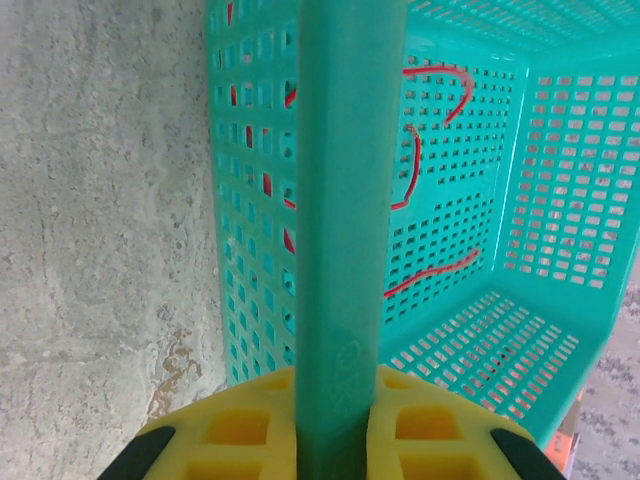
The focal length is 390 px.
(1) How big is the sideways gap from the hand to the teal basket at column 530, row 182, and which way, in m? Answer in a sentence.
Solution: Taken left-right from the claw, the teal basket at column 530, row 182 is located 0.174m to the right.
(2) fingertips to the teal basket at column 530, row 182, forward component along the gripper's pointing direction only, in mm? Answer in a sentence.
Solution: Looking down the gripper's axis, the fingertips are behind the teal basket at column 530, row 182 by 260mm.
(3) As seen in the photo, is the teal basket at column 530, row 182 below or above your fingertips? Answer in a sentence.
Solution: The teal basket at column 530, row 182 appears above the fingertips in the photo.
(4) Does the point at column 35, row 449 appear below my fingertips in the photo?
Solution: Yes.
